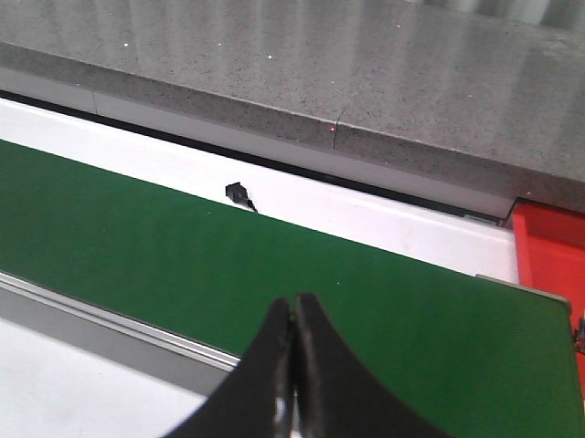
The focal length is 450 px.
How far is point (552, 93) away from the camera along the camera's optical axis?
662 millimetres

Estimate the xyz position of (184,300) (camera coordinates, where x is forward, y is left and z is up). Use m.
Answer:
(0.349, 0.082, -0.072)

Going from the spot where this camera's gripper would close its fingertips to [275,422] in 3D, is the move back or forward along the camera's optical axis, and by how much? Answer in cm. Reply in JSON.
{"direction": "back", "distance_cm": 5.3}

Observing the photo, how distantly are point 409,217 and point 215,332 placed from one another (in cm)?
31.9

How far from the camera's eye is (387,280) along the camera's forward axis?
381 mm

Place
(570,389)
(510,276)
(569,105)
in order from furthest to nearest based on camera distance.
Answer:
1. (569,105)
2. (510,276)
3. (570,389)

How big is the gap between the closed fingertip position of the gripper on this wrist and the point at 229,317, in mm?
234

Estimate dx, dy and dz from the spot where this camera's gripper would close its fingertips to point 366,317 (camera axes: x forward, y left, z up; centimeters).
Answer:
(23.4, -5.6, -5.3)

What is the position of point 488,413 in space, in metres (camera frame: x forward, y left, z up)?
(0.299, -0.131, -0.136)

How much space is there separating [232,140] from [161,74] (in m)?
0.125

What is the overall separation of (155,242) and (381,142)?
0.937 feet

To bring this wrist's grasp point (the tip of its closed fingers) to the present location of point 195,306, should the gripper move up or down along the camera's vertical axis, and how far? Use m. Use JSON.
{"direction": "down", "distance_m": 0.043}

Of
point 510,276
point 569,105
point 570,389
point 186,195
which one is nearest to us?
point 570,389

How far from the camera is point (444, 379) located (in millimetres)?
316

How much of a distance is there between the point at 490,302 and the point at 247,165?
361 mm

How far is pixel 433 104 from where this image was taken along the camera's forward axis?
598 millimetres

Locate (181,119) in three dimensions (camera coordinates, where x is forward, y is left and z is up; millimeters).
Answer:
(623, 150, 123)

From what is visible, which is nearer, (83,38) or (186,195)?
(186,195)

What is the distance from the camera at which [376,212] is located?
0.565 m

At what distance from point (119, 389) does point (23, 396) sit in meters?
0.071

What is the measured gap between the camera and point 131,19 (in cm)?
74.6

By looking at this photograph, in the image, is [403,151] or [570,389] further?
[403,151]

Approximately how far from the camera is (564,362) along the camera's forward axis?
13.18 inches

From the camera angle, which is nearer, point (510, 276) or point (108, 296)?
point (108, 296)

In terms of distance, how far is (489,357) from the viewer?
1.091 ft

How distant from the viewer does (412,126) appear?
1.790 ft

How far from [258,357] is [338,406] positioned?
21 millimetres
